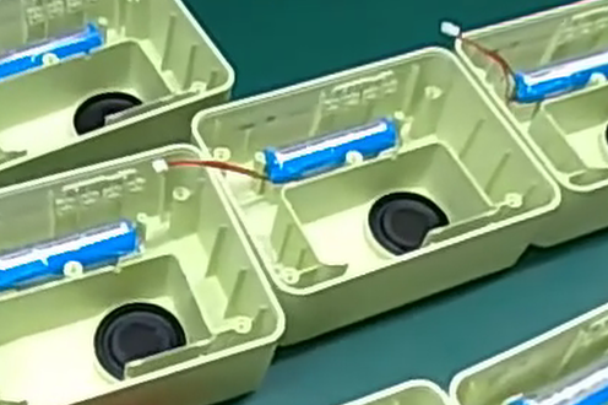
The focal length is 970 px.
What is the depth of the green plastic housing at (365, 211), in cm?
45.0
